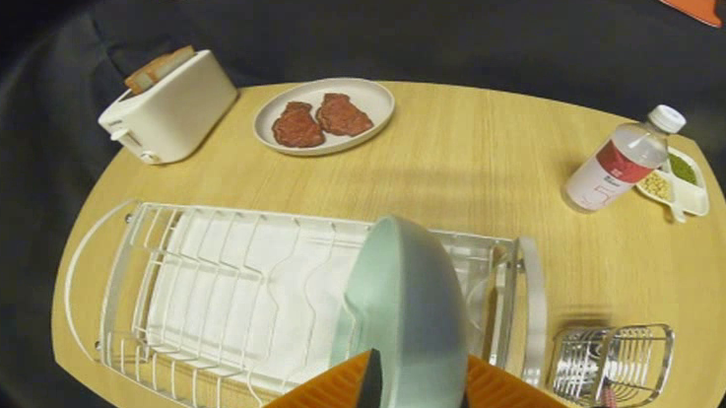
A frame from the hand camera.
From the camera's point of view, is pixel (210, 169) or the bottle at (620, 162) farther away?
pixel (210, 169)

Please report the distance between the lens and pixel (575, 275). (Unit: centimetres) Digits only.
28.5

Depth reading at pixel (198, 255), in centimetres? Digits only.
35.9

